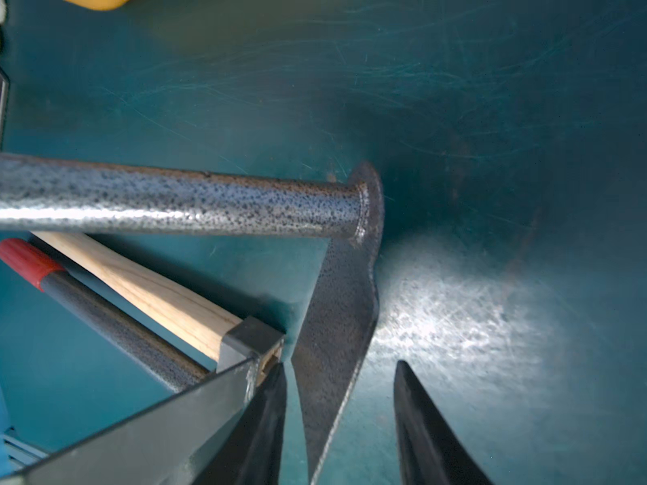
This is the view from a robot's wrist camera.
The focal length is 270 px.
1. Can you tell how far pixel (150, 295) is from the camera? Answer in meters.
roughly 0.208 m
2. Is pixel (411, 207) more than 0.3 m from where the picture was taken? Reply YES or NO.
NO
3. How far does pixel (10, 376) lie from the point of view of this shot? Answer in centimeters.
roughly 41.3 cm
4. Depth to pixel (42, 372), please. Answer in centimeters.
roughly 36.7 cm
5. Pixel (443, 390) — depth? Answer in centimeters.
roughly 15.0 cm
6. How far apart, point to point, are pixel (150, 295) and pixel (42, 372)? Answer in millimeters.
roughly 307 mm
